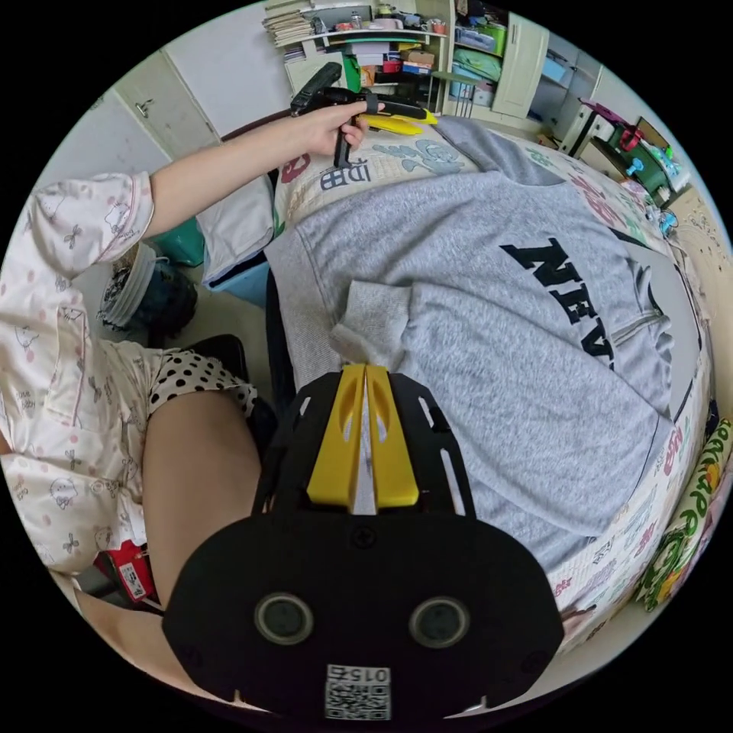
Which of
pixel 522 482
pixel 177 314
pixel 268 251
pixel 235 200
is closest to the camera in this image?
pixel 522 482

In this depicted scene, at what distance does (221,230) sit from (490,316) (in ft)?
3.221

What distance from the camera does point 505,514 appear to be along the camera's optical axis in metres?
0.280

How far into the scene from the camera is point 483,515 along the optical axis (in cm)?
28.4

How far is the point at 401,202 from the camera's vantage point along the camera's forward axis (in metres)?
0.363

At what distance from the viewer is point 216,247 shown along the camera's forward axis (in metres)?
0.679

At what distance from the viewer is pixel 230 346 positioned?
752 millimetres

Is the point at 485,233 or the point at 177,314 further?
the point at 177,314

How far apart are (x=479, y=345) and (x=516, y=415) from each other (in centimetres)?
12.9

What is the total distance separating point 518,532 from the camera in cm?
27.1

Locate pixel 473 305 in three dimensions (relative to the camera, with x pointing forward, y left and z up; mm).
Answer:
(311, -180, 114)

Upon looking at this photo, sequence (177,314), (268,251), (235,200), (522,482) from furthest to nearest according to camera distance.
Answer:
(177,314) > (235,200) > (268,251) > (522,482)

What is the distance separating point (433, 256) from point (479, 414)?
282mm

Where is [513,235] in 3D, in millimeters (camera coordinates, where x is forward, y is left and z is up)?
(338, -326, 300)

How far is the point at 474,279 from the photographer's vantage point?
0.329 m

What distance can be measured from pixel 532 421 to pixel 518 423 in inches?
1.19

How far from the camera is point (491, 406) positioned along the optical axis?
0.299m

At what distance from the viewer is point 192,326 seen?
1123mm

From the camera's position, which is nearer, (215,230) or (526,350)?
(526,350)

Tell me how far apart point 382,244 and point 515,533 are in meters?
0.592

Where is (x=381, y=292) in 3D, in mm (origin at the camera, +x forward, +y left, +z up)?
(313, -30, 127)

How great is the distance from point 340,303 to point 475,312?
22.0 centimetres

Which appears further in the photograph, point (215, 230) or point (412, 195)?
point (215, 230)
